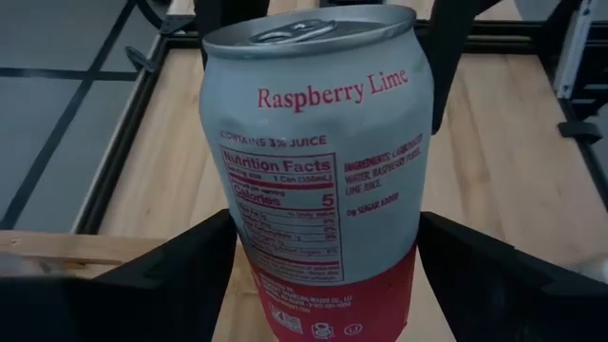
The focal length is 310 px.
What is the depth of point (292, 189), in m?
0.07
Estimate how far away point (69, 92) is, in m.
1.68
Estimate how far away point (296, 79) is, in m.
0.06
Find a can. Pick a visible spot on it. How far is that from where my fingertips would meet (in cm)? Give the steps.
Where the fingertips would meet: pixel (334, 227), depth ≈ 11.0 cm
Can: pixel (323, 162), depth ≈ 6.4 cm
Forward = object depth - fingertip depth = 6.4 - 11.0 = -4.6 cm
Right of the fingertips ≈ -0.6 cm
Down from the fingertips ≈ -2.1 cm
Total distance = √(forward² + right² + down²) = √((-4.6)² + (-0.6)² + (-2.1)²) = 5.1 cm
